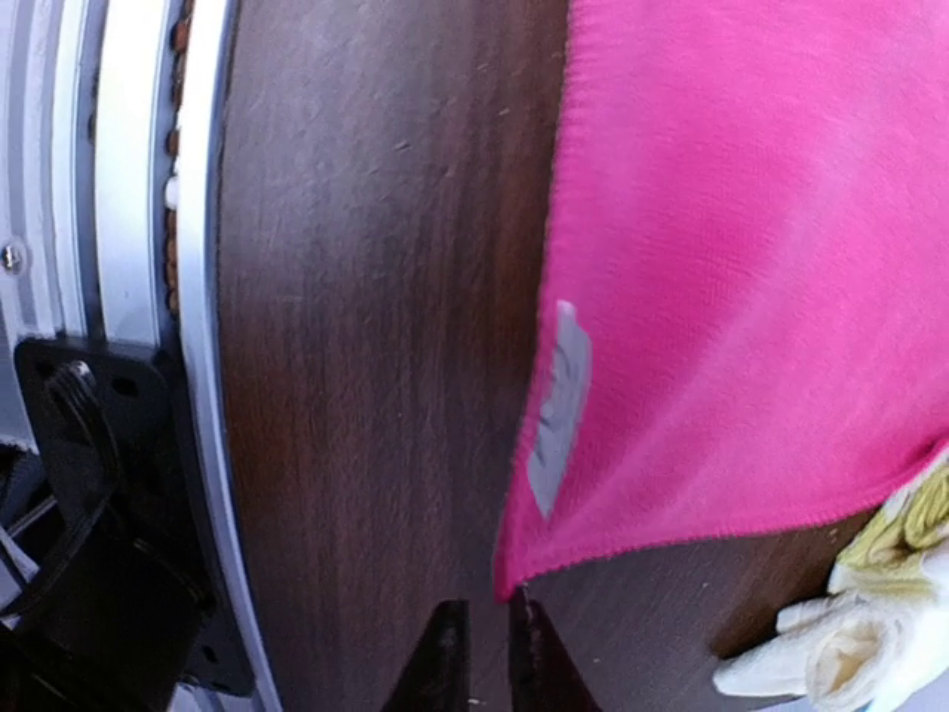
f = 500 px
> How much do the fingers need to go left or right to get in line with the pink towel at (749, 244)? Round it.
right by 7cm
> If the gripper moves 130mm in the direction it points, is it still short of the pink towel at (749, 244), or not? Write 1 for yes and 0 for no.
0
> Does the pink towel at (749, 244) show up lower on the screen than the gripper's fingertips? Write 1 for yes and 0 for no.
0
